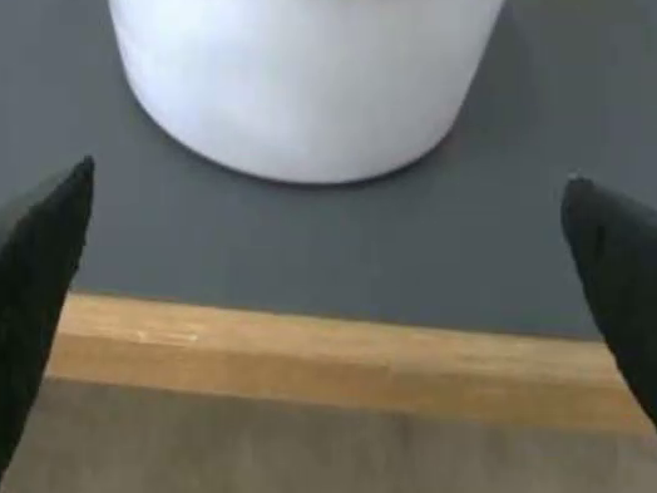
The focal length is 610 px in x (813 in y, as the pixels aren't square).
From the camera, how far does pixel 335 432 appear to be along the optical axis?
1158 millimetres

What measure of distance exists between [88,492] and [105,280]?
0.896 metres

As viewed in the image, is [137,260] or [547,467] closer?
[137,260]

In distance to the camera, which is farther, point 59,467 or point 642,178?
point 59,467

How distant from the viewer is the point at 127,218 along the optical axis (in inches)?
9.91

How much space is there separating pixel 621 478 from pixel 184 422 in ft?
2.684

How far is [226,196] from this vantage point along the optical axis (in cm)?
26.8

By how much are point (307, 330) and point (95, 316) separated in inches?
3.14

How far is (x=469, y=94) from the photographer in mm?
345

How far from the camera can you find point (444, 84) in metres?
0.269

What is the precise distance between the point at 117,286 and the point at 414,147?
14.1 centimetres

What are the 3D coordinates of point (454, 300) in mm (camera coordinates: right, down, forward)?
(50, 16, 252)

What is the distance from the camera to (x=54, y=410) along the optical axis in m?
1.090

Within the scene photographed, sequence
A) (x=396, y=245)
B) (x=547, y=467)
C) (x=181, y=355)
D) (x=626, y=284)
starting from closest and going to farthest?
(x=626, y=284) < (x=181, y=355) < (x=396, y=245) < (x=547, y=467)

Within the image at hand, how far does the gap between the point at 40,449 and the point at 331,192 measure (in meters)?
0.960

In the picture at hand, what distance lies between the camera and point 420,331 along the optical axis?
0.793 ft

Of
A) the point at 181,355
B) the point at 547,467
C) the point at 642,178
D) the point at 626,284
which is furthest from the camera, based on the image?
the point at 547,467

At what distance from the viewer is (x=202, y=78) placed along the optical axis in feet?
0.796

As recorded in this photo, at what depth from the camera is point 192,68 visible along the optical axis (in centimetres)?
24.2

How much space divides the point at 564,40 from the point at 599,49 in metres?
0.022

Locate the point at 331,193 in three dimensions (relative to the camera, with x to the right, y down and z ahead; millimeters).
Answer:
(1, -18, 279)

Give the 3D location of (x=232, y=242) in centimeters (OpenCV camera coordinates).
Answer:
(-4.0, -0.1, 25.2)

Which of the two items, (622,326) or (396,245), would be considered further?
(396,245)
